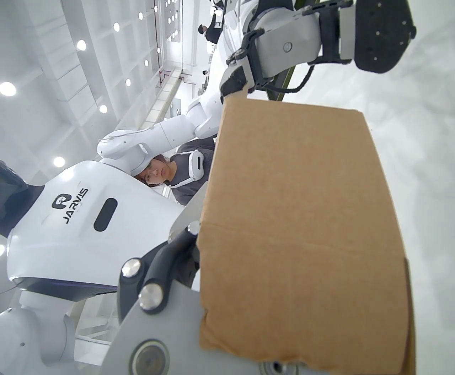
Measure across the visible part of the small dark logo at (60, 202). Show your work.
Actual span ~ 3.0 cm
Edge pixels: (56, 209), (66, 194)
Span in the image = sqrt((66 - 56)**2 + (209 - 194)**2) = 18 px
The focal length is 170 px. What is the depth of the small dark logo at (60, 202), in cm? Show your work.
Depth = focal length * actual span / span in the image = 170 * 3.0 / 18 = 28.3 cm
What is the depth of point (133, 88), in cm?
564.1
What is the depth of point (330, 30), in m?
0.130
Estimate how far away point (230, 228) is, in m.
0.059
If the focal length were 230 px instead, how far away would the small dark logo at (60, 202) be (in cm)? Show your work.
Depth = focal length * actual span / span in the image = 230 * 3.0 / 18 = 38.3 cm
